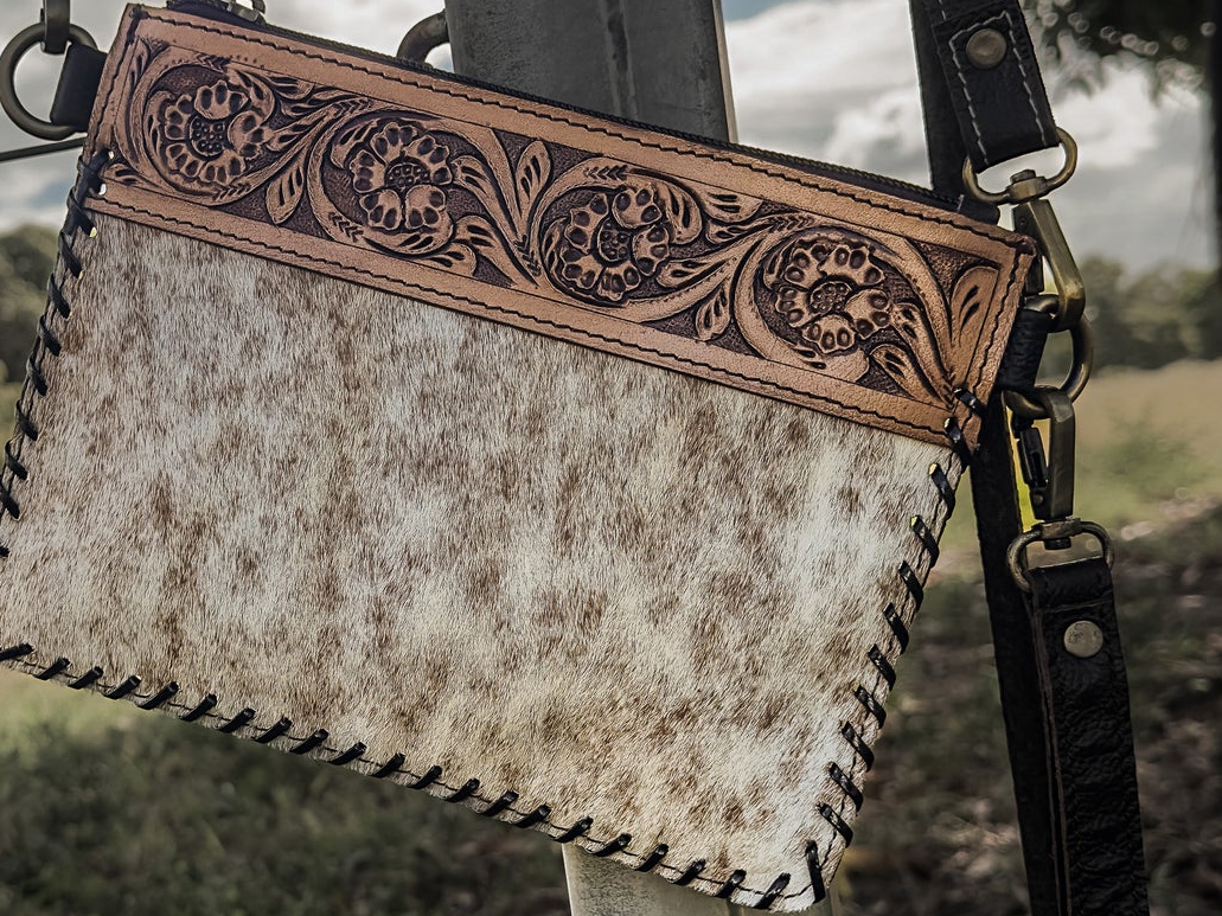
estimated width of the leather clutch bag ... 9.3 inches
